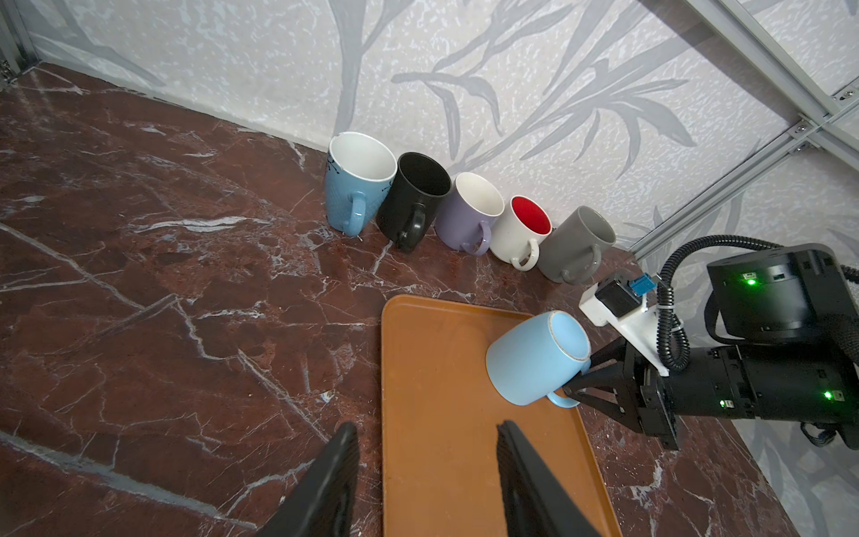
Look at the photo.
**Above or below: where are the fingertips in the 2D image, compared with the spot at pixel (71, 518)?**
Above

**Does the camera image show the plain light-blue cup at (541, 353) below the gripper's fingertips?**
Nope

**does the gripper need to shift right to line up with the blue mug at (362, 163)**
Nope

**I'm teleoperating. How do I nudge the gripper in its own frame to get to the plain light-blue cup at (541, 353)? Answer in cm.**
Right 12.8 cm, down 14.0 cm, forward 19.4 cm

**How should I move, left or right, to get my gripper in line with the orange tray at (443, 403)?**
Right

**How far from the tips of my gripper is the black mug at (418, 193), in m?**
0.318 m

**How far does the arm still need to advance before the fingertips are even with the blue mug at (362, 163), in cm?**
35.6 cm

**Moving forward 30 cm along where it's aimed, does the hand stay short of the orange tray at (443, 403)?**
Nope

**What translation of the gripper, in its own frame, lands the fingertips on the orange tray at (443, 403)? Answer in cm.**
Right 2.0 cm, down 19.0 cm, forward 17.6 cm

